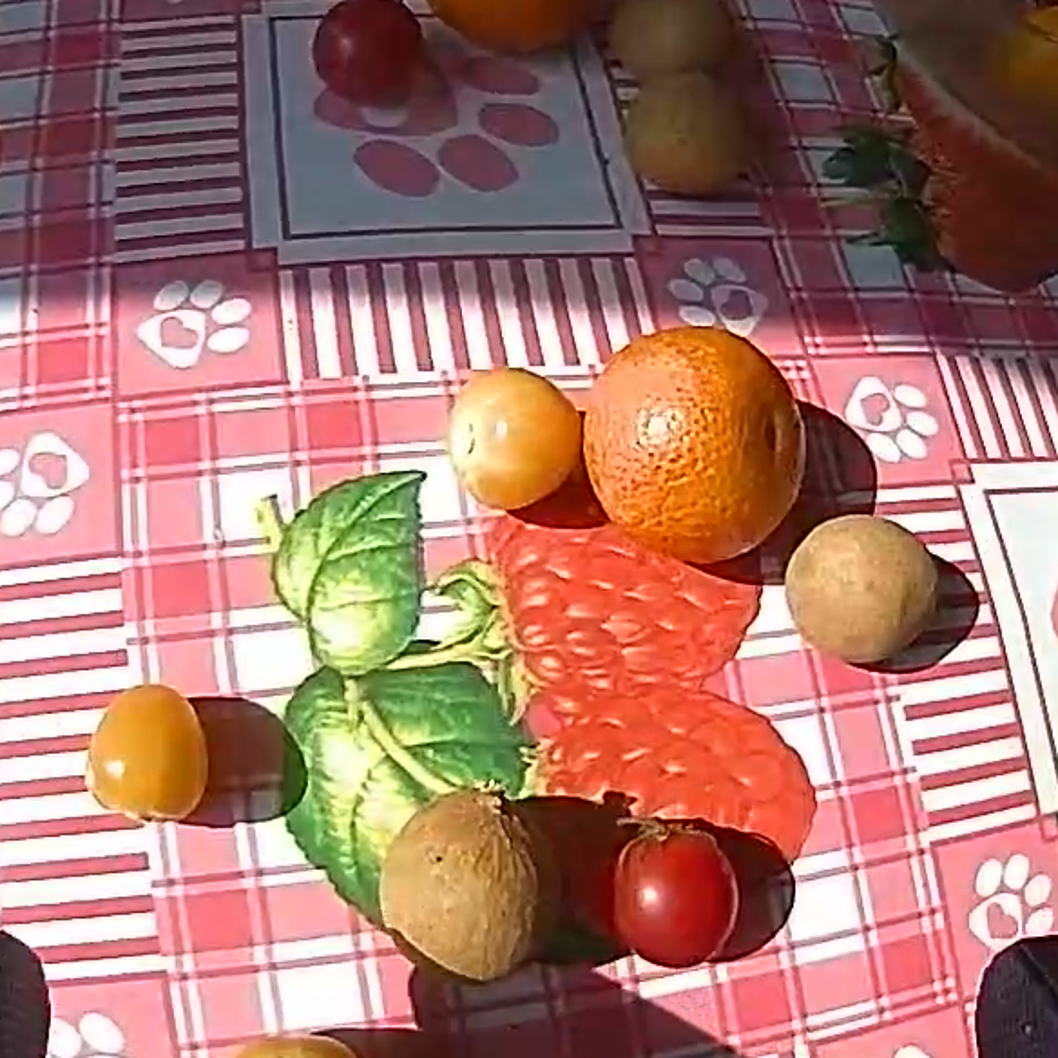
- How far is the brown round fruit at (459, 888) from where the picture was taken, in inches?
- It's 5.6 inches away.
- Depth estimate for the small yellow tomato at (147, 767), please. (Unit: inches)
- 5.8 inches from the camera.
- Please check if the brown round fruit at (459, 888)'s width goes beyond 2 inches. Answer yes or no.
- No.
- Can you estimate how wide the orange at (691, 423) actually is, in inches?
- That'd be about 1.3 inches.
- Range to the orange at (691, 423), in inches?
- Depth: 6.2 inches.
